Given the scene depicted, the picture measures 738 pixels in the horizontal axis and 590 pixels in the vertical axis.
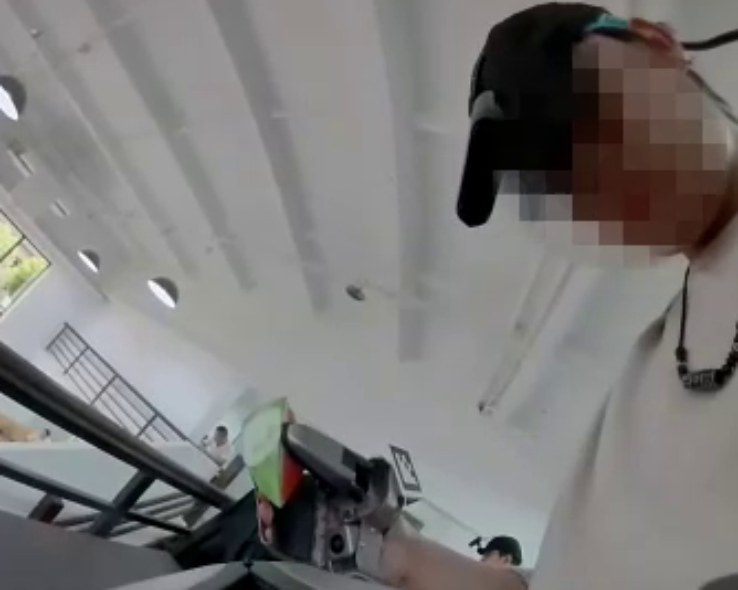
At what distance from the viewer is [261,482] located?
0.232 m

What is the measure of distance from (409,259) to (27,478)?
2747 mm

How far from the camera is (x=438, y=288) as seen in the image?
9.483ft

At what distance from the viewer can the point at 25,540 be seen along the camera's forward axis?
279 mm

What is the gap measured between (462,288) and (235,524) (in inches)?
92.78

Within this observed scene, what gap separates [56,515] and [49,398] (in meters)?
1.869

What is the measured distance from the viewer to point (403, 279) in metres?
2.991

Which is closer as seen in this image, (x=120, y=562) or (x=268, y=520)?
(x=268, y=520)

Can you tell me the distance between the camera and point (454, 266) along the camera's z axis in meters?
2.704

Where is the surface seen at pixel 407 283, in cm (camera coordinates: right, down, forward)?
(32.7, -9.6, 301.0)

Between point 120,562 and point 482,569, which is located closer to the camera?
point 482,569

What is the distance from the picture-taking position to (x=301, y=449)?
25.7cm

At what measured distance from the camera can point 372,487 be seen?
0.973 ft

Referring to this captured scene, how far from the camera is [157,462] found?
2.479 feet

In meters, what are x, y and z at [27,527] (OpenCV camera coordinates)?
(-0.654, 0.426, 0.314)

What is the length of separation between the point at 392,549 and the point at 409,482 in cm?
7.4

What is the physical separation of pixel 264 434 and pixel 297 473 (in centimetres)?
4.7

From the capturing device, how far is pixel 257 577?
72 millimetres

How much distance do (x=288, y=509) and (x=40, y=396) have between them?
60.0 cm

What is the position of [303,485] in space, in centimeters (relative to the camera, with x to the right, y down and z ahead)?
(-5.5, 18.1, 28.3)
